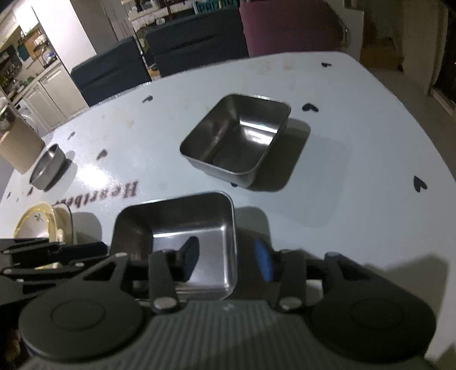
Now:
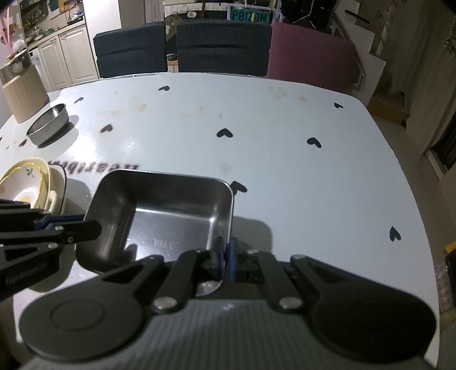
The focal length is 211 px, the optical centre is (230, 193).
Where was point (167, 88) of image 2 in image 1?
[151, 98]
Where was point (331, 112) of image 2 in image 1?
[320, 73]
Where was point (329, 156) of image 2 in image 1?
[328, 119]
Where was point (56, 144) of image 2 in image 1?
[60, 183]
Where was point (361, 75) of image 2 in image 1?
[344, 31]
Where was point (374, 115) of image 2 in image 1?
[370, 68]
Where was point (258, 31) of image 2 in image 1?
[227, 16]
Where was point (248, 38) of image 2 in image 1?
[219, 26]
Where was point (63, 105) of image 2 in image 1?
[56, 145]
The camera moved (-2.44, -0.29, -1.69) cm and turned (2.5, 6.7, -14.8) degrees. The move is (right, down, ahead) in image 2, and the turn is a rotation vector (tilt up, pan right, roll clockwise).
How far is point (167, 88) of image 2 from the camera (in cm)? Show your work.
In image 1: (151, 98)
Lens distortion: too large to triangulate
Depth by eye ≈ 41.8 cm
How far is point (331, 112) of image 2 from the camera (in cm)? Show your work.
In image 1: (320, 73)
Lens distortion: too large to triangulate
Depth by eye ≈ 40.2 cm
